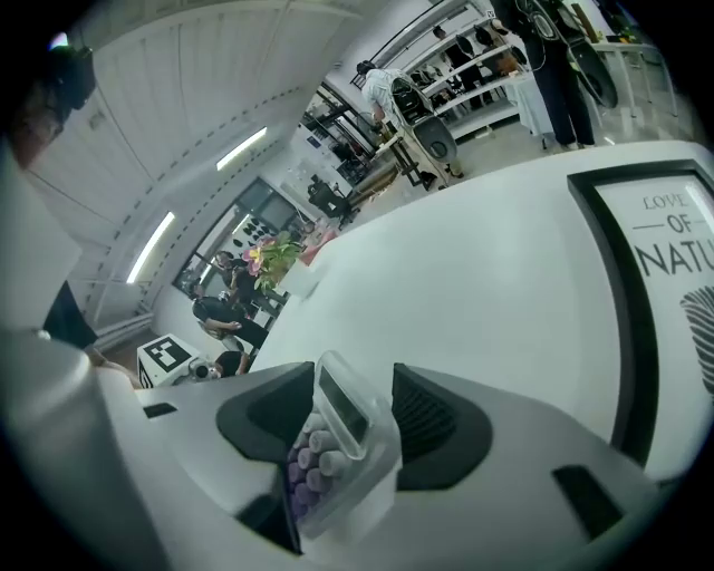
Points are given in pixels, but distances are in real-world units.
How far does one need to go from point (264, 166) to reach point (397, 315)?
5106mm

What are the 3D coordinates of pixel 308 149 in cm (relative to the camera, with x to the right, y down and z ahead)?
(-140.6, -388.3, 406.1)

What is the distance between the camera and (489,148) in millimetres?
1440

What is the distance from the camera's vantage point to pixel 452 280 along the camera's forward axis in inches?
5.34

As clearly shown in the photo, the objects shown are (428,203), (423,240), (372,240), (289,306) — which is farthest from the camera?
(289,306)

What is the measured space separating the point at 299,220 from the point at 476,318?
16.563 ft

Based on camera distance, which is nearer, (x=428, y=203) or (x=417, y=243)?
(x=417, y=243)

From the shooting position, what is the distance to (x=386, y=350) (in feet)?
0.49

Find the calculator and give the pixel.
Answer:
[340,435]

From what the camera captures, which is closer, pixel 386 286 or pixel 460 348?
pixel 460 348

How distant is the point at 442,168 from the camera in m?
1.45

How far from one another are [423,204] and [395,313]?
7.01 inches

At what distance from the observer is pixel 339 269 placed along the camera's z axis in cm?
32.6

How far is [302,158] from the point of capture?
400.7cm

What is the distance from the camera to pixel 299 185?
3.85 meters

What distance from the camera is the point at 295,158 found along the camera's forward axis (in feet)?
12.77

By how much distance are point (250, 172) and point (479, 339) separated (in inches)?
207.03

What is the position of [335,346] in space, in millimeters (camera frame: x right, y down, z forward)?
(-27, 81, 206)
